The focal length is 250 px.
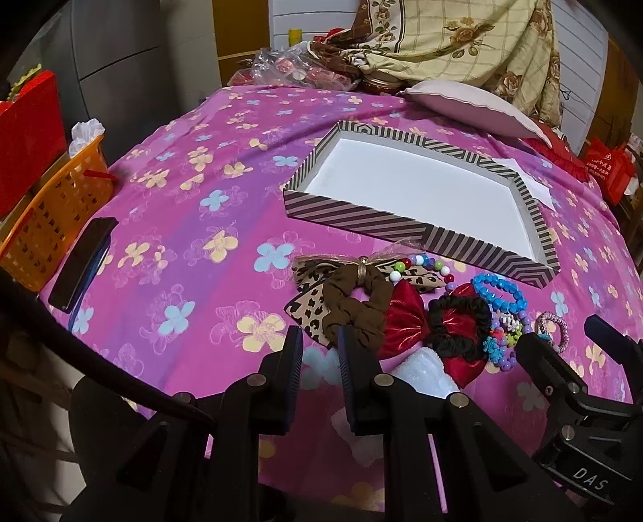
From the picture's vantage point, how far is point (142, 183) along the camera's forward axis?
320mm

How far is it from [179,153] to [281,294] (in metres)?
0.394

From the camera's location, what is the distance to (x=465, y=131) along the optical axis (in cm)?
49.0

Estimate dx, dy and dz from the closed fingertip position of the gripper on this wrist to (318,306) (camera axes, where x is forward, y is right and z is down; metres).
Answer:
(0.070, -0.003, -0.005)

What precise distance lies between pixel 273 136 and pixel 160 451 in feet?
1.407

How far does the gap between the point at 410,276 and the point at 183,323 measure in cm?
20.5

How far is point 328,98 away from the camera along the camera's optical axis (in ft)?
1.804

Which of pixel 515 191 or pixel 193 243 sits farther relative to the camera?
pixel 515 191

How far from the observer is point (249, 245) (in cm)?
24.6

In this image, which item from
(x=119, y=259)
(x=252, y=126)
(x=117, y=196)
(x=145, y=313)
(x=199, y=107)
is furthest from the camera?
(x=199, y=107)

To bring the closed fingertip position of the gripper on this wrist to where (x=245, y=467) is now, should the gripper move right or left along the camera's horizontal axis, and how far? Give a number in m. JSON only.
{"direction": "left", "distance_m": 0.018}

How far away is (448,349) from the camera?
0.159 meters

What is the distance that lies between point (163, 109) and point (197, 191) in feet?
3.924

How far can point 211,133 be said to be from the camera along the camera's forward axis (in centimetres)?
43.8

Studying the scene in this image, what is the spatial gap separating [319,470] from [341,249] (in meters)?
0.197

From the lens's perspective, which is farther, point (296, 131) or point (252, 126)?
point (252, 126)

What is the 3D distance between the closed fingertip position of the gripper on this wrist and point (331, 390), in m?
0.064

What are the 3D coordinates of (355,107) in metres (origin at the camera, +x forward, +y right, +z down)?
(0.523, 0.083, -0.409)

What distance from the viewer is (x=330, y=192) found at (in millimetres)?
295

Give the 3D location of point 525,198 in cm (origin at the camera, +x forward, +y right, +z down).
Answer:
(28.0, 32.2, -11.2)

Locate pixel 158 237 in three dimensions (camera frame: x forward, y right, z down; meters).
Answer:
(0.255, -0.201, -0.040)

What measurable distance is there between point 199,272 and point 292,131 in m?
0.295

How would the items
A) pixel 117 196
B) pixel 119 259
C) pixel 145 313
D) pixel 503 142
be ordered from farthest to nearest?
pixel 503 142, pixel 117 196, pixel 119 259, pixel 145 313

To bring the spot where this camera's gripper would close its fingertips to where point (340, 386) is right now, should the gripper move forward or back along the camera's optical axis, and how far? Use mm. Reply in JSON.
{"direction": "forward", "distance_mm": 37}

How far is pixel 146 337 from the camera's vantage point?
7.14 inches

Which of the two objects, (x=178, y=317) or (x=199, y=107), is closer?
(x=178, y=317)

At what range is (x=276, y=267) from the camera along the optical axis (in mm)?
231
